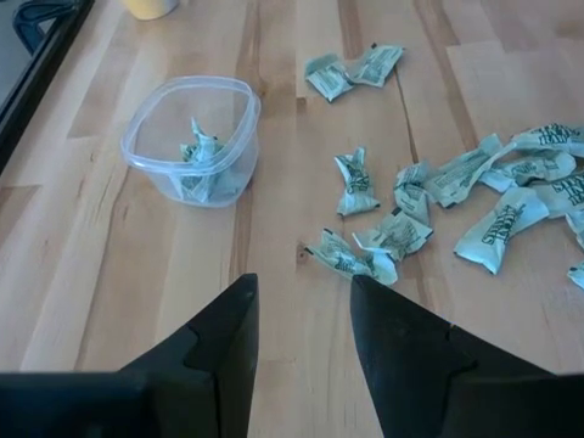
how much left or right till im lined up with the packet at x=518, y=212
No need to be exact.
14 centimetres to the right or so.
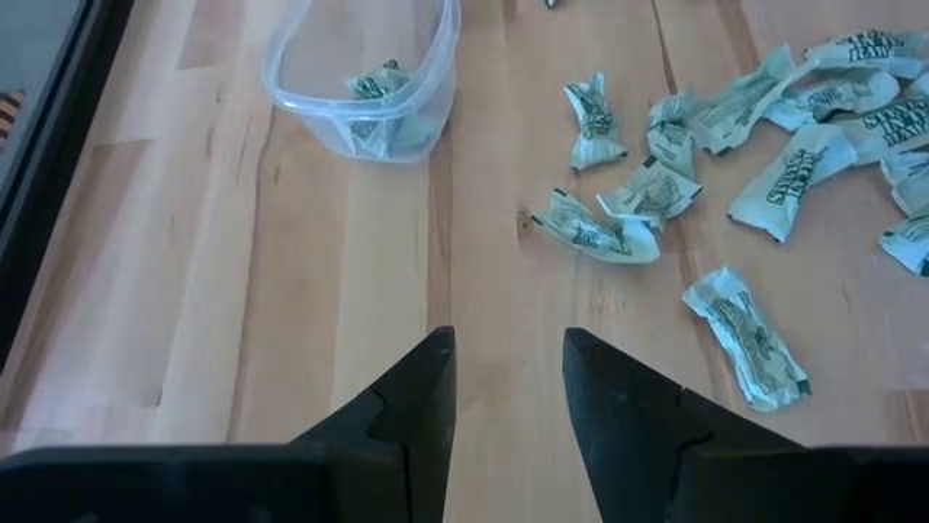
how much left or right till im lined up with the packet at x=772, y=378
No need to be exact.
11 centimetres to the right or so.
